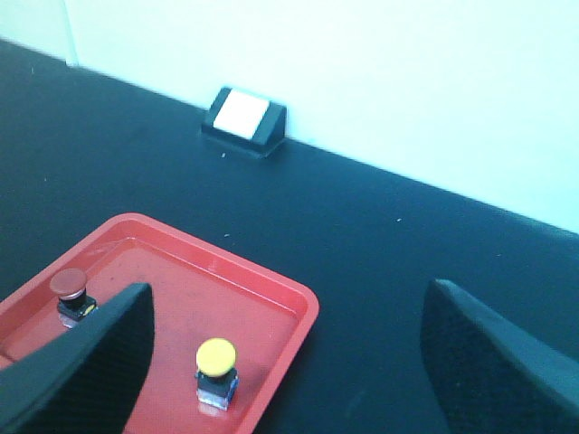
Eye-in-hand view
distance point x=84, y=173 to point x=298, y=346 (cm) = 50.5
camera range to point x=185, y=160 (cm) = 83.2
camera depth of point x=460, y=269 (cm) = 67.1
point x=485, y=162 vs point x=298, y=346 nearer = point x=298, y=346
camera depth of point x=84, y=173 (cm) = 78.2
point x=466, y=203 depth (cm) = 79.4
